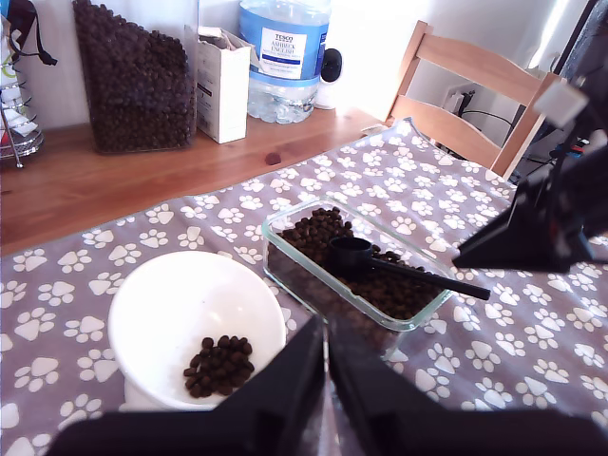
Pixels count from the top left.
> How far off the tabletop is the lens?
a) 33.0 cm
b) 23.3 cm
a
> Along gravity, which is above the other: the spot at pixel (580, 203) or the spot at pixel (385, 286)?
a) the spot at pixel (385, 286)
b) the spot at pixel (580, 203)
b
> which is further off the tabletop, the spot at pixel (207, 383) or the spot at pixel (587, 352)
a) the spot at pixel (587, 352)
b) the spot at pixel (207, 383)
b
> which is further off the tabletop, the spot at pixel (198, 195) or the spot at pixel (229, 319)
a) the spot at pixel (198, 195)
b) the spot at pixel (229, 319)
b
